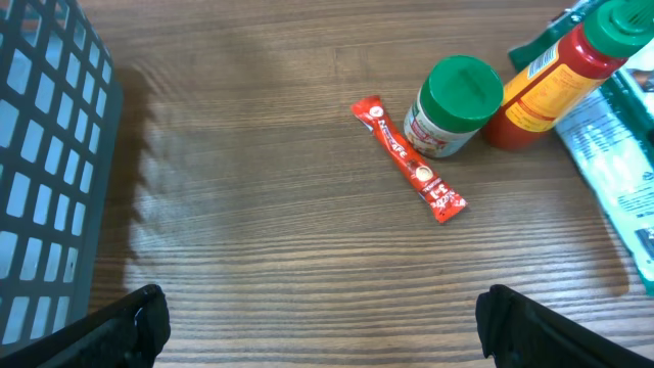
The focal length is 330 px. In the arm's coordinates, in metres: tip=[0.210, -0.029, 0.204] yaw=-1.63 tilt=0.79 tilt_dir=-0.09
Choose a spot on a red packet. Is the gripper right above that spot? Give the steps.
Red packet: at (446, 202)
Going straight down, the gripper lands at: (318, 300)
Gap right in the picture ~ 0.124 m
Gap up in the picture ~ 0.091 m
Picture right, in the arm's axes = (cos(yaw), sin(yaw)) = (cos(-1.63), sin(-1.63)) = (-0.059, -0.998)
Picture up, in the arm's axes = (-sin(yaw), cos(yaw)) = (0.998, -0.059)
Move = gap right * picture right + gap up * picture up = 0.124 * (-0.059, -0.998) + 0.091 * (0.998, -0.059) = (0.084, -0.129) m
Target = tip + move = (0.210, -0.029) + (0.084, -0.129) = (0.294, -0.158) m
Length of the move = sqrt(0.084**2 + (-0.129)**2) = 0.154 m
Lined up (within 0.02 m)? 0.154 >= 0.02, so no
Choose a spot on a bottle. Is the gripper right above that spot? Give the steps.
Bottle: at (589, 54)
Going straight down, the gripper lands at: (318, 300)
Gap right in the picture ~ 0.195 m
Gap up in the picture ~ 0.172 m
Picture right, in the arm's axes = (cos(yaw), sin(yaw)) = (cos(-1.63), sin(-1.63)) = (-0.059, -0.998)
Picture up, in the arm's axes = (-sin(yaw), cos(yaw)) = (0.998, -0.059)
Move = gap right * picture right + gap up * picture up = 0.195 * (-0.059, -0.998) + 0.172 * (0.998, -0.059) = (0.160, -0.205) m
Target = tip + move = (0.210, -0.029) + (0.160, -0.205) = (0.370, -0.234) m
Length of the move = sqrt(0.160**2 + (-0.205)**2) = 0.260 m
Lined up (within 0.02 m)? 0.260 >= 0.02, so no
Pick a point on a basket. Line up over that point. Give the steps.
Basket: at (59, 87)
Going straight down, the gripper lands at: (318, 300)
Gap right in the picture ~ -0.194 m
Gap up in the picture ~ 0.146 m
Picture right, in the arm's axes = (cos(yaw), sin(yaw)) = (cos(-1.63), sin(-1.63)) = (-0.059, -0.998)
Picture up, in the arm's axes = (-sin(yaw), cos(yaw)) = (0.998, -0.059)
Move = gap right * picture right + gap up * picture up = -0.194 * (-0.059, -0.998) + 0.146 * (0.998, -0.059) = (0.157, 0.185) m
Target = tip + move = (0.210, -0.029) + (0.157, 0.185) = (0.367, 0.156) m
Length of the move = sqrt(0.157**2 + 0.185**2) = 0.243 m
Lined up before the move (within 0.02 m)? 0.243 >= 0.02, so no
